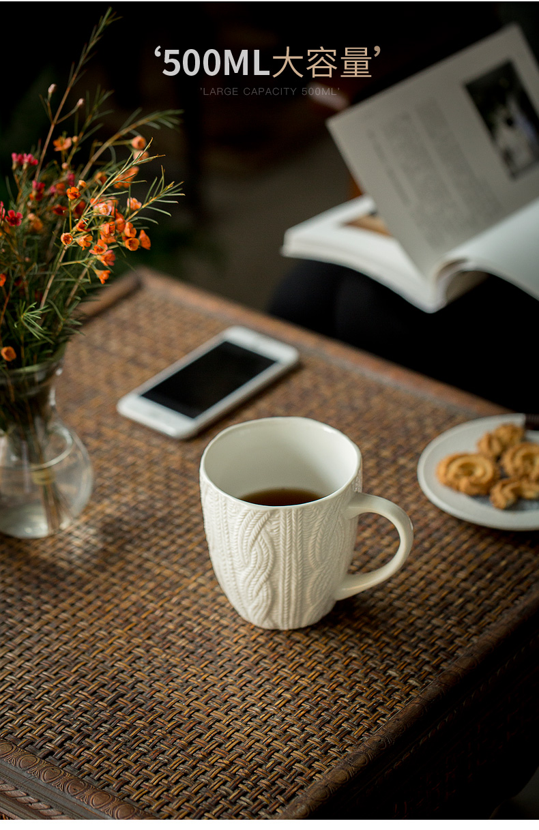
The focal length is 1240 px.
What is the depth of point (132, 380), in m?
0.908
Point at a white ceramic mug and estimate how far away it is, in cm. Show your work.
Location: (293, 535)
Endpoints: (260, 419), (316, 620)
Apparent size = √((316 − 260)² + (620 − 419)²) = 209 px
Actual size ≈ 11.5 cm
Depth = focal length × actual size / apparent size = 1240 × 11.5 / 209 = 68.2 cm
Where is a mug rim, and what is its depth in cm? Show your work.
Location: (282, 418)
Endpoints: (200, 460), (361, 463)
Apparent size = √((361 − 200)² + (463 − 460)²) = 161 px
Actual size ≈ 8.9 cm
Depth = focal length × actual size / apparent size = 1240 × 8.9 / 161 = 68.5 cm
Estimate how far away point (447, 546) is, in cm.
75.9
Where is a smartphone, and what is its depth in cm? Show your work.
Location: (209, 382)
Endpoints: (127, 417), (288, 345)
Apparent size = √((288 − 127)² + (417 − 345)²) = 176 px
Actual size ≈ 12.6 cm
Depth = focal length × actual size / apparent size = 1240 × 12.6 / 176 = 88.8 cm
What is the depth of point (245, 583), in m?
0.681
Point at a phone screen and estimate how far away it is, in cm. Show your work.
Location: (207, 378)
Endpoints: (149, 400), (264, 355)
Apparent size = √((264 − 149)² + (400 − 355)²) = 123 px
Actual size ≈ 8.9 cm
Depth = focal length × actual size / apparent size = 1240 × 8.9 / 123 = 89.7 cm
